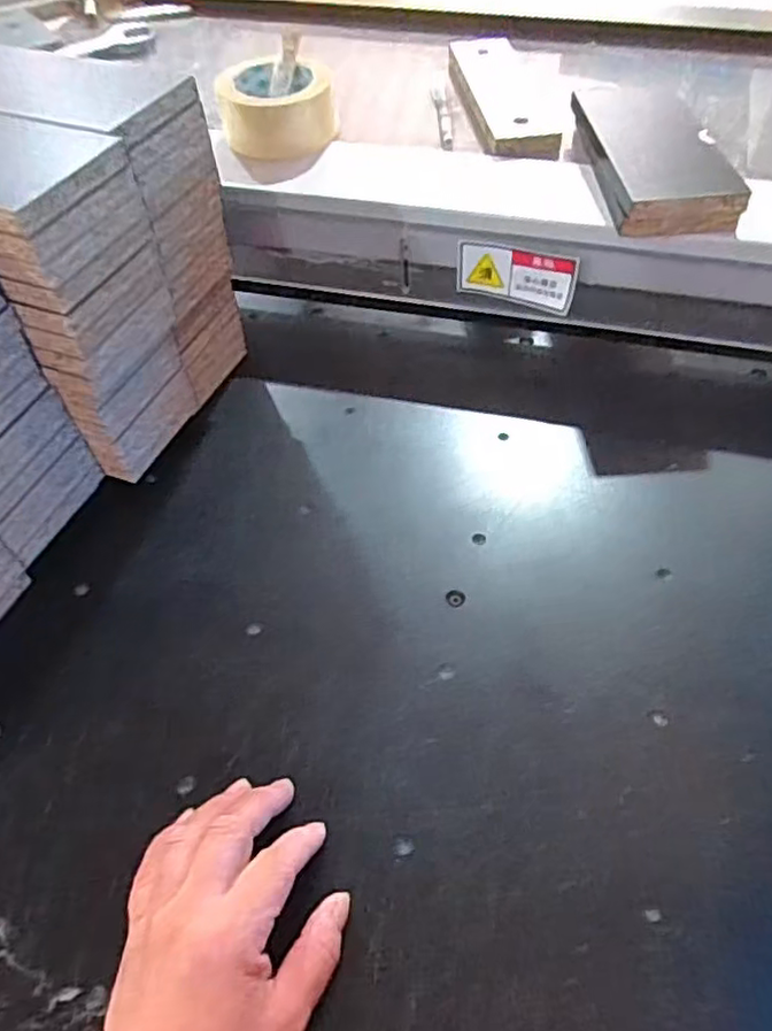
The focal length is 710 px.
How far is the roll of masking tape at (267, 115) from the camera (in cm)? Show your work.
Edges: (217, 110), (336, 110)
Actual size ≈ 10.9 cm
Size in the image = 336 - 217 = 119 px
Depth = focal length * actual size / size in the image = 710 * 10.9 / 119 = 65.0 cm
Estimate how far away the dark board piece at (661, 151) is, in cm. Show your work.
Edges: (573, 93), (734, 232)
Actual size ≈ 17.6 cm
Size in the image = sqrt((734 - 573)^2 + (232 - 93)^2) = 213 px
Depth = focal length * actual size / size in the image = 710 * 17.6 / 213 = 58.7 cm
